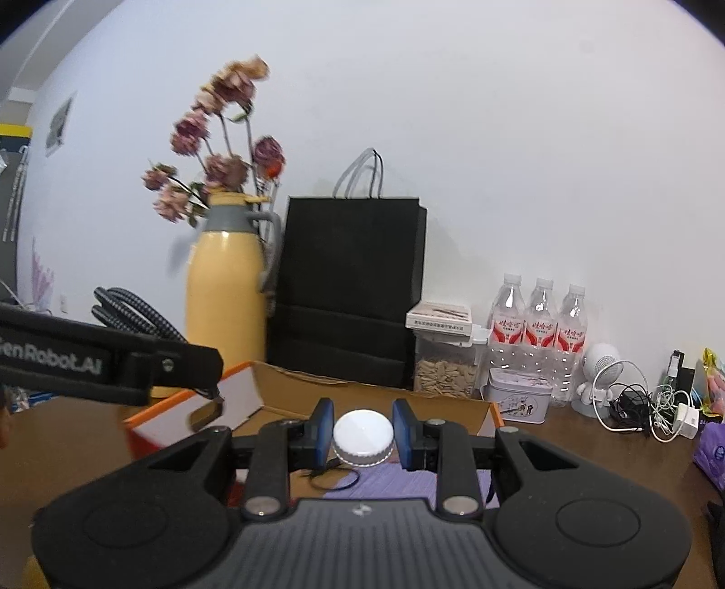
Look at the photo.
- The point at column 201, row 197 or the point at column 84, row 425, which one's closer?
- the point at column 84, row 425
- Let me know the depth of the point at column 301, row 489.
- Roughly 29.7 cm from the viewpoint.
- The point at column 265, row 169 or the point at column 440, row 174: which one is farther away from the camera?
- The point at column 440, row 174.
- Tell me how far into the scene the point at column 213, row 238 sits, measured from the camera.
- 47.5 cm or so.
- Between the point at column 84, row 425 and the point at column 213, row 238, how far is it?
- approx 33.9 cm
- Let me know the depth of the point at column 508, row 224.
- About 56.0 cm.
